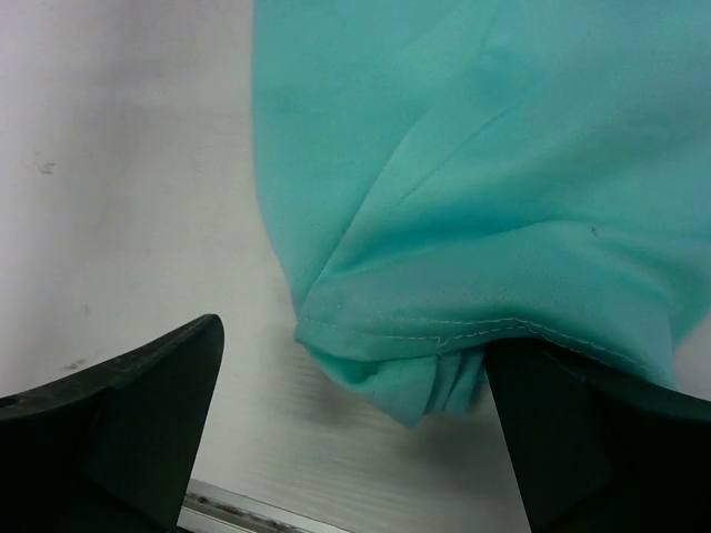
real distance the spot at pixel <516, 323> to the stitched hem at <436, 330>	0.02m.
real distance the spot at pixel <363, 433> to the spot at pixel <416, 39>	0.15m.
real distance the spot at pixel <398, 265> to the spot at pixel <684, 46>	0.11m.
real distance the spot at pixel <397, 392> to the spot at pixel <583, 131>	0.10m.
